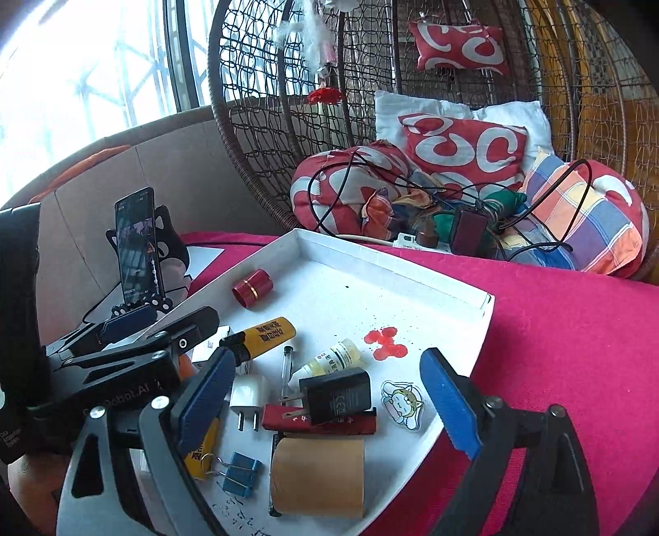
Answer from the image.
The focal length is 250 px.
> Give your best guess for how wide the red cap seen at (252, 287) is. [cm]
Approximately 2.9 cm.
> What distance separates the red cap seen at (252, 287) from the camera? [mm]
Maybe 269 mm.
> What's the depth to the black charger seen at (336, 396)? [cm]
Approximately 14.5 cm.
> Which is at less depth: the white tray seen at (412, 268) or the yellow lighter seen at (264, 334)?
The yellow lighter, I think.
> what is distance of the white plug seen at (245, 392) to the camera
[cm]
The depth is 16.8 cm.
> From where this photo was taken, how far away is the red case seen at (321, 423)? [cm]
Close to 14.5 cm.
